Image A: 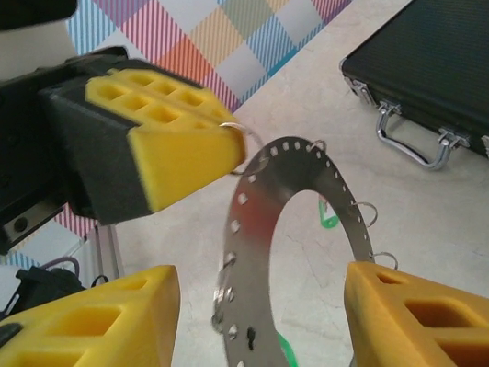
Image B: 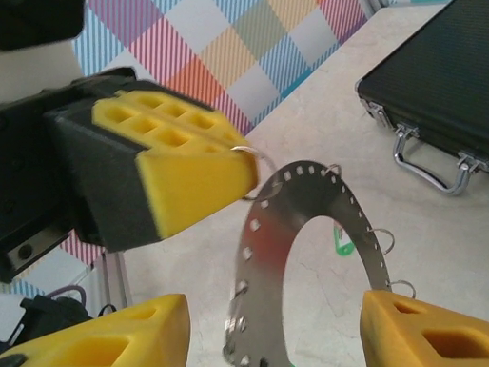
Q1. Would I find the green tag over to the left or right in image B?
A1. right

